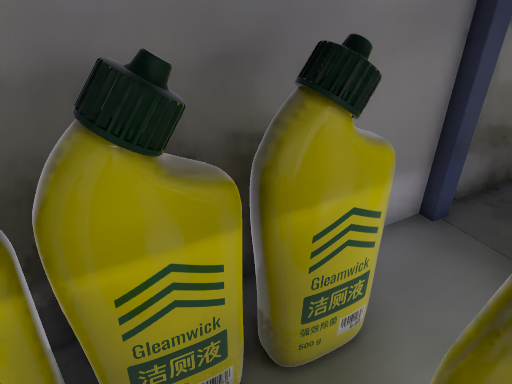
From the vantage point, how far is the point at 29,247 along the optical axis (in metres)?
0.261

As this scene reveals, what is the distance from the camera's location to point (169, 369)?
0.223m

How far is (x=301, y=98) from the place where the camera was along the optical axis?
20.6 cm

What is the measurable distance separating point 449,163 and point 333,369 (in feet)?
0.869

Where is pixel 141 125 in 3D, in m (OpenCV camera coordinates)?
(-0.045, -0.026, 0.155)

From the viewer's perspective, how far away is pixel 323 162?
210 millimetres

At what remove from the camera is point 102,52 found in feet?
0.754

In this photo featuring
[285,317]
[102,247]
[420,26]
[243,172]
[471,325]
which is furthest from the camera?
[420,26]

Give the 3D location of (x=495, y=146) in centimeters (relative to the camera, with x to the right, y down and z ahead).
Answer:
(30.8, -5.9, 50.5)

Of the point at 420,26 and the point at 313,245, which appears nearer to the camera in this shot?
the point at 313,245

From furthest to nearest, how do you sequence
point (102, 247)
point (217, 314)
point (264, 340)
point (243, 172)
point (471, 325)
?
1. point (243, 172)
2. point (264, 340)
3. point (217, 314)
4. point (102, 247)
5. point (471, 325)

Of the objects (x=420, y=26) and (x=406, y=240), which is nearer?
(x=420, y=26)

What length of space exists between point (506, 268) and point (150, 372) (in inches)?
14.29

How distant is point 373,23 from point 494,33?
13.9 cm

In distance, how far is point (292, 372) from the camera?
0.293 metres

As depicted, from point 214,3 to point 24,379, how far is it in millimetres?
231

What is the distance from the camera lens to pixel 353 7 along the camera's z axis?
0.991 feet

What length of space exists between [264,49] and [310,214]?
0.431ft

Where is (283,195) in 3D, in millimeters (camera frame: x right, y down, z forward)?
(15, 2, 213)

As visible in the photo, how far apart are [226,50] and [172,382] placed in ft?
0.698

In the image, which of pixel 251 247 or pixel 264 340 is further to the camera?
pixel 251 247

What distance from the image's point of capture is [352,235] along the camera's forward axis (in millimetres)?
247

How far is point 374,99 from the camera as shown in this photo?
35.8 centimetres
